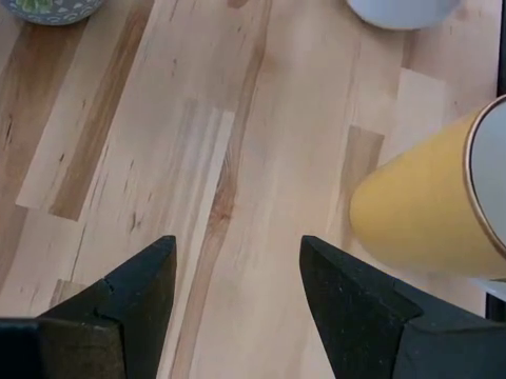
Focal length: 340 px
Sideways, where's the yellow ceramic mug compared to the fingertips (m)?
0.104 meters right
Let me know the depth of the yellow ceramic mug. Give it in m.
0.163 meters
